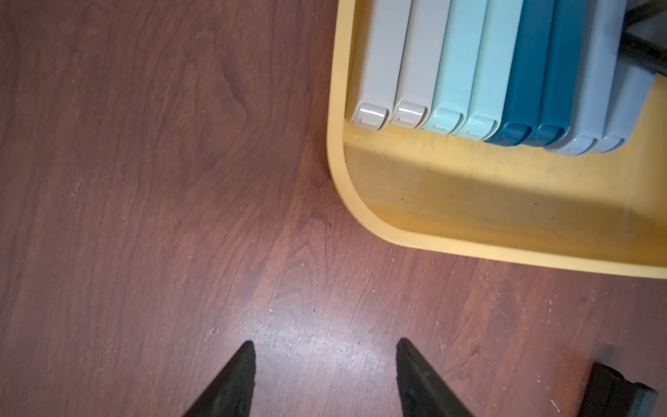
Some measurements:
camera to pixel x=123, y=237 distance pls
16.4 cm, roughly.
camera to pixel x=455, y=277 distance pls
21.5 cm, roughly.
camera to pixel x=497, y=285 distance pls
22.4 cm, roughly.
camera to pixel x=291, y=253 distance pls
18.6 cm, roughly.
camera to pixel x=425, y=17 distance pls
15.7 cm, roughly.
camera to pixel x=325, y=370 distance pls
19.7 cm, roughly.
